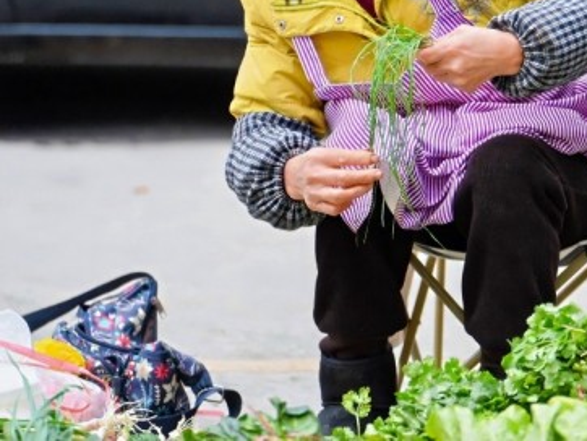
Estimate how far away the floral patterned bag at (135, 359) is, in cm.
590.2
